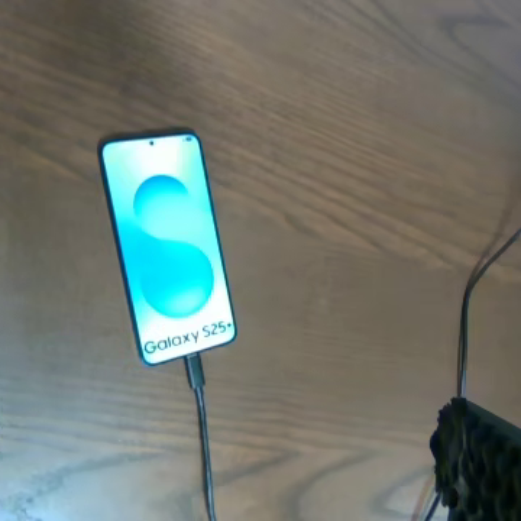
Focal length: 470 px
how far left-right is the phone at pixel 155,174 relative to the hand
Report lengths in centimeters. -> Probably 4.1 centimeters to the left.
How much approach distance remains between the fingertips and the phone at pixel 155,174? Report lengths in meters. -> 0.251 meters along the approach axis.
